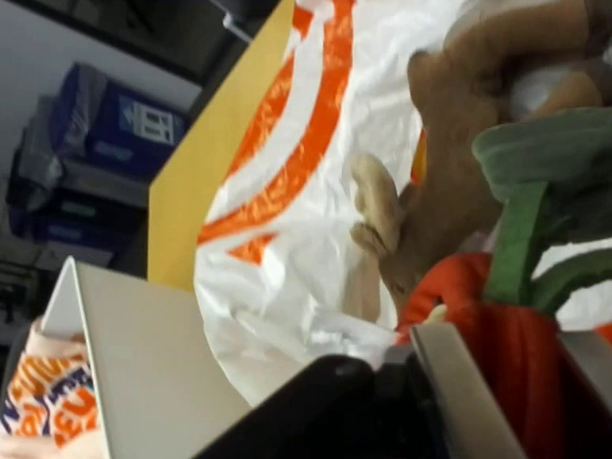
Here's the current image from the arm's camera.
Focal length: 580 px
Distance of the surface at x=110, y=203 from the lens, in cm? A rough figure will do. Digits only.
459
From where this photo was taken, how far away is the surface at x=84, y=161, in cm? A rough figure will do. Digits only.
412
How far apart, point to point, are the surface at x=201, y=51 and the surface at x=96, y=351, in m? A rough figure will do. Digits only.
4.24
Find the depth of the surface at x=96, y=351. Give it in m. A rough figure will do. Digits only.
0.53
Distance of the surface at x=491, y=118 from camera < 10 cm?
no
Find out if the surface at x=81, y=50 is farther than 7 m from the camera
no
